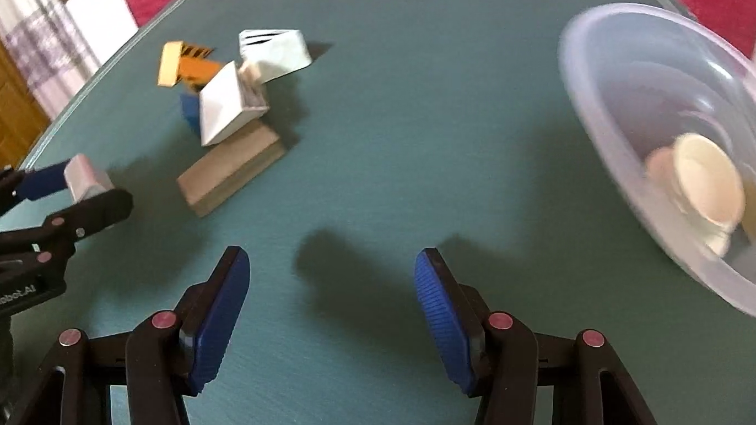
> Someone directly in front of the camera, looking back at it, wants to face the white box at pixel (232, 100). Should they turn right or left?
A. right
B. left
A
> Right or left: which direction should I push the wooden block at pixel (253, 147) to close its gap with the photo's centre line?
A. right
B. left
A
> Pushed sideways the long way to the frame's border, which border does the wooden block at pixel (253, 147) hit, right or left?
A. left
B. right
B
